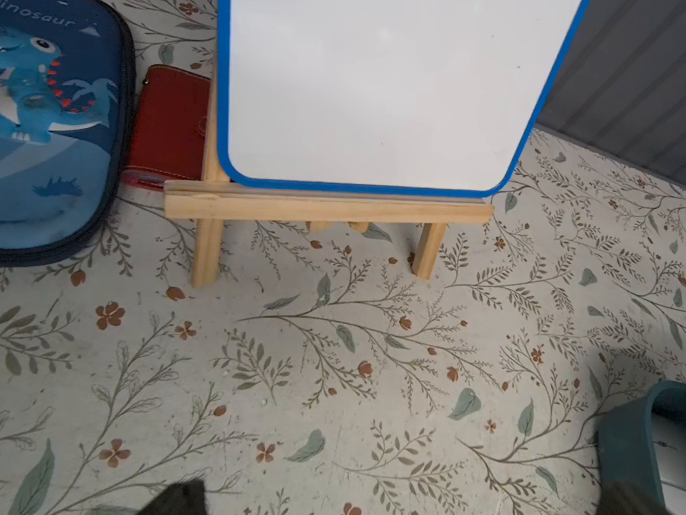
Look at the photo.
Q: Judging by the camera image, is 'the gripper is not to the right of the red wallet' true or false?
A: False
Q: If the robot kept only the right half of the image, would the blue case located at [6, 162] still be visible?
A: No
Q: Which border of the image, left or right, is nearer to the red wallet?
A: Left
